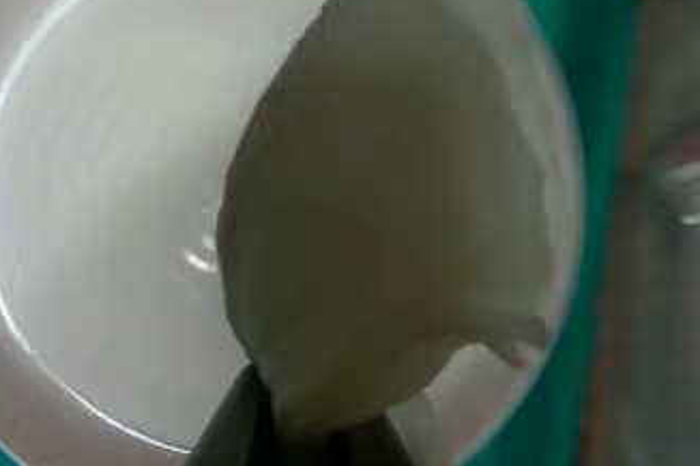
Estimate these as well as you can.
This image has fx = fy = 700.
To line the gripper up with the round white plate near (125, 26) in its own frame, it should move 4.5 cm to the left and 2.5 cm up.
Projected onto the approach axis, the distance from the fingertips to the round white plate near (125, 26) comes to 10.5 cm.
